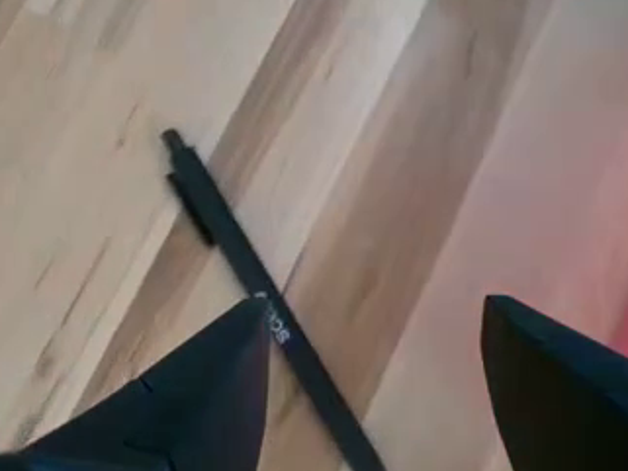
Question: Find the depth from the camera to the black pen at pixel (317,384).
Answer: 21.2 centimeters.

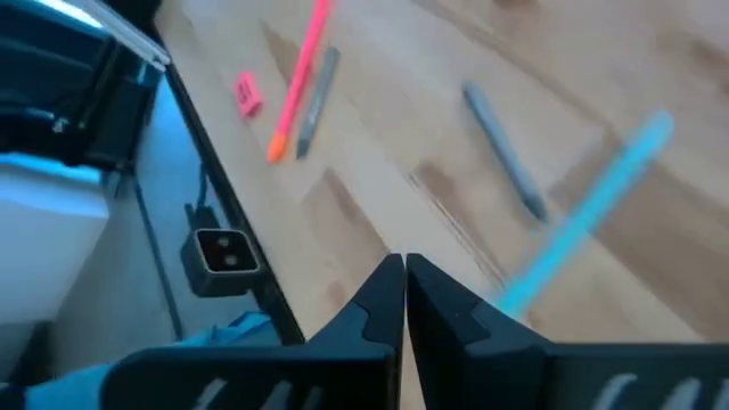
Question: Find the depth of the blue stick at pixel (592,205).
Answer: 17.2 centimeters.

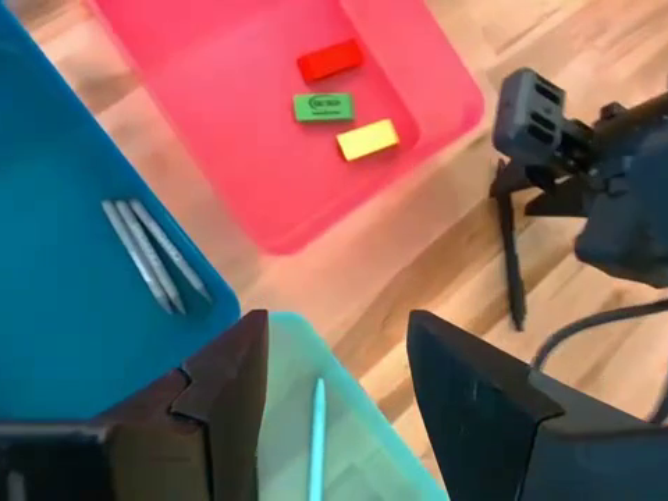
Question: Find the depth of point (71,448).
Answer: 3.4 centimeters.

